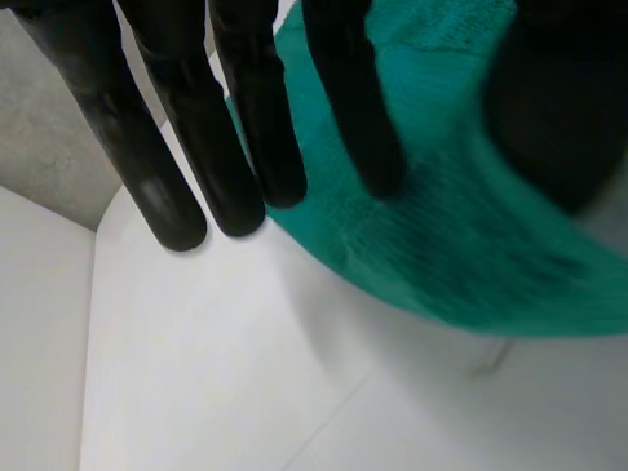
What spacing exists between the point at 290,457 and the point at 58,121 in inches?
21.86

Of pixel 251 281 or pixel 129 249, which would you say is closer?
pixel 251 281

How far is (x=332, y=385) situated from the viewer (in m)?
0.189

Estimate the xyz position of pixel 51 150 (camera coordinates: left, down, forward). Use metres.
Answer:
(0.315, -0.102, 0.618)

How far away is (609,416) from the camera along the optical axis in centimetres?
11.3

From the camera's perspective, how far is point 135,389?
0.338 meters

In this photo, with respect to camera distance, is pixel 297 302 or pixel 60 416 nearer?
pixel 297 302

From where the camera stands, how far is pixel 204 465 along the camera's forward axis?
0.232m

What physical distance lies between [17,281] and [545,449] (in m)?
0.502

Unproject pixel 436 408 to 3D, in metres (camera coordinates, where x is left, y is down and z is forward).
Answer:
(-0.037, 0.052, 0.148)

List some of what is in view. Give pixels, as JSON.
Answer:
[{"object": "towel", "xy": [454, 231]}]

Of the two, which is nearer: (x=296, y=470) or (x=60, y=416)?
(x=296, y=470)

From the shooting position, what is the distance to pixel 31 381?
1.321ft

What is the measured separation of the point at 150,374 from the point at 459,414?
0.241 m

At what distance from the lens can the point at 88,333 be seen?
0.487 metres

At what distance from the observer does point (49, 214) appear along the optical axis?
62.3 centimetres

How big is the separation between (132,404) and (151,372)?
0.027 metres

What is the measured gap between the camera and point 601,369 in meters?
0.119
